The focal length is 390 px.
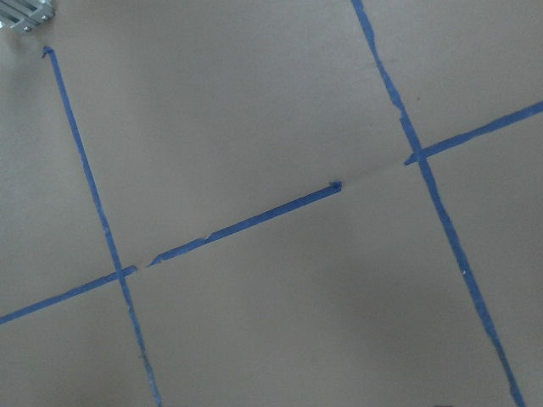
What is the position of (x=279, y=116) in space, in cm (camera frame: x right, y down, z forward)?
(0.8, -10.1, 46.2)

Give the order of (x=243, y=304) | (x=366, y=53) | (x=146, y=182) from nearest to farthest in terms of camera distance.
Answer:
(x=366, y=53)
(x=243, y=304)
(x=146, y=182)

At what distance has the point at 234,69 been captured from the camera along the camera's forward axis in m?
0.479

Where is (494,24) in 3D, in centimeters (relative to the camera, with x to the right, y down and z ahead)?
(22.9, -18.4, 40.4)

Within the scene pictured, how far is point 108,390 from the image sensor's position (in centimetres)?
51.2

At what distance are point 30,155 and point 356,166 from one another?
17.92 inches

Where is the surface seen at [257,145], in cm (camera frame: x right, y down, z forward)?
(-1.8, -6.8, 46.9)

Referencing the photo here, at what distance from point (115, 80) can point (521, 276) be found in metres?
0.532

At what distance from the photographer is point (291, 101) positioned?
45.9cm

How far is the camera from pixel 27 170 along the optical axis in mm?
559

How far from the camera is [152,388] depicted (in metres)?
0.495

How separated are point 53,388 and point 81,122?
36.7 cm

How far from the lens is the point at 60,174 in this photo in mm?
543

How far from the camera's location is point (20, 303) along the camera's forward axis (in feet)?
1.821

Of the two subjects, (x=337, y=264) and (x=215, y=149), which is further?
(x=215, y=149)

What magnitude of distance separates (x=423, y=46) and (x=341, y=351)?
34.5 cm

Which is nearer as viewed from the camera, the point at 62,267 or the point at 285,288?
the point at 285,288

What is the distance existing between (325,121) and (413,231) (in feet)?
0.512

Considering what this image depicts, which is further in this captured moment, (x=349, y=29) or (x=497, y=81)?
(x=349, y=29)

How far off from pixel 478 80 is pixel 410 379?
1.058 ft

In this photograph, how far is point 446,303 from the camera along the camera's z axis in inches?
16.08

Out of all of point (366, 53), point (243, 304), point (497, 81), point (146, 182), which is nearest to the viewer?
point (497, 81)

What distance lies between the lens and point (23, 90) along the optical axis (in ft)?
1.853
